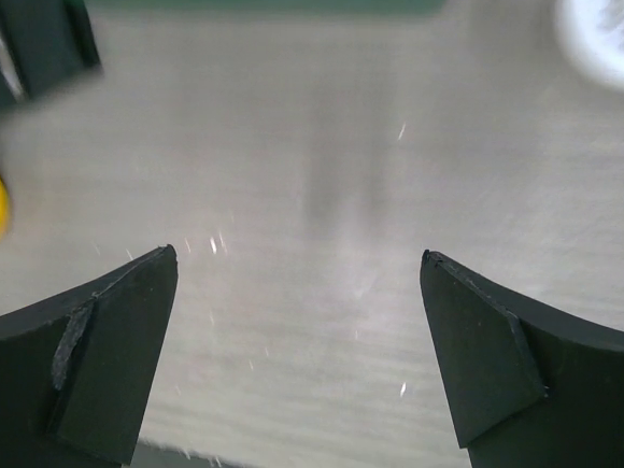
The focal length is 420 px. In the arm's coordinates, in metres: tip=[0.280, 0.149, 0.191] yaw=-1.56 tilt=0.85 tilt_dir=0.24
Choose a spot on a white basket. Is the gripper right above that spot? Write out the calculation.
White basket: at (601, 0)
Going straight down, the gripper lands at: (359, 222)
Error right in the image ≈ 0.151 m
Error up in the image ≈ 0.141 m
Image right, in the arm's axes = (cos(yaw), sin(yaw)) = (cos(-1.56), sin(-1.56)) = (0.011, -1.000)
Image up, in the arm's axes = (-sin(yaw), cos(yaw)) = (1.000, 0.011)
Move = error right × image right + error up × image up = 0.151 × (0.011, -1.000) + 0.141 × (1.000, 0.011) = (0.143, -0.149) m
New position = tip + move = (0.280, 0.149) + (0.143, -0.149) = (0.423, 0.000) m
Distance to move = √(0.143² + (-0.149)²) = 0.207 m
Lined up (within 0.02 m)? 0.207 ≥ 0.02, so no
